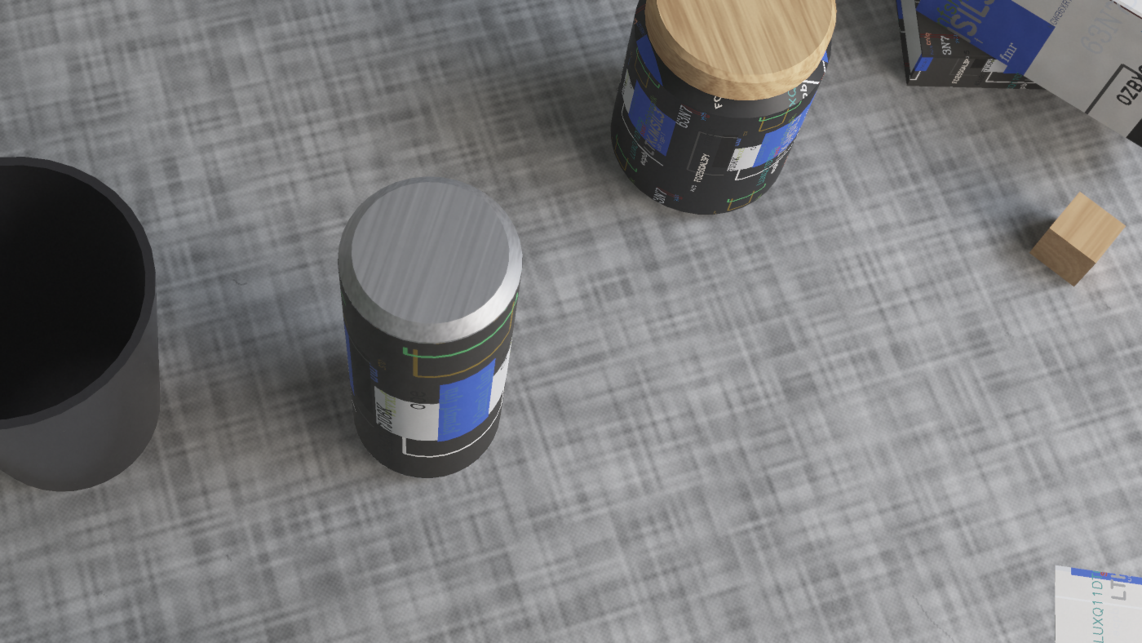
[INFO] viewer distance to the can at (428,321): 0.440 m
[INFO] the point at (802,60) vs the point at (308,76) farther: the point at (308,76)
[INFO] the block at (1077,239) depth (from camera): 0.600 m
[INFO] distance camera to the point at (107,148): 0.601 m
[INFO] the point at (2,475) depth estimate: 0.548 m
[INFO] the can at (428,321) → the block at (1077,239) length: 0.285 m
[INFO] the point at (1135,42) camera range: 0.577 m
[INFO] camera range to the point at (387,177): 0.608 m
